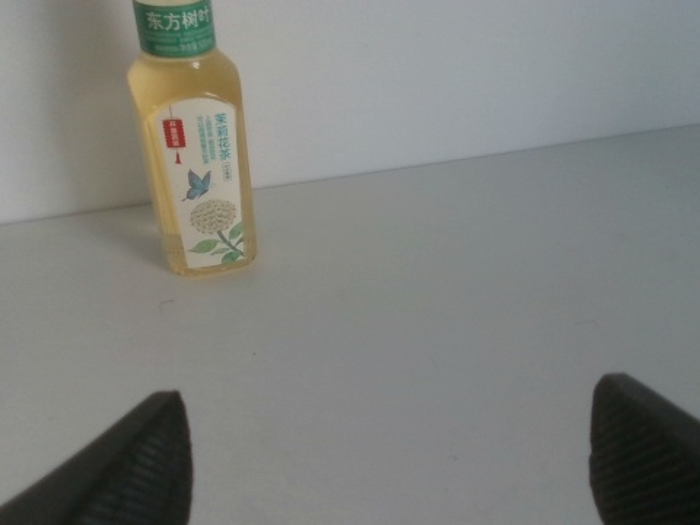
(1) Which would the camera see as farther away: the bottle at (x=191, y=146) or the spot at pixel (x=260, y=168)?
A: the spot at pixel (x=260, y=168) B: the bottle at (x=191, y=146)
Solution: A
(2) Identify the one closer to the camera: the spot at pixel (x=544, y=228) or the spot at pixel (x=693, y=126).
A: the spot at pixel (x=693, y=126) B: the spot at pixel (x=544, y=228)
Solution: B
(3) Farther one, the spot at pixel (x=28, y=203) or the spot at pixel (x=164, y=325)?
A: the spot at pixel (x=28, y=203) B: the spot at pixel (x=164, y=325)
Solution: A
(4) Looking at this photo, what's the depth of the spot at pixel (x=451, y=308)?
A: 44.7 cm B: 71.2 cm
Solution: A
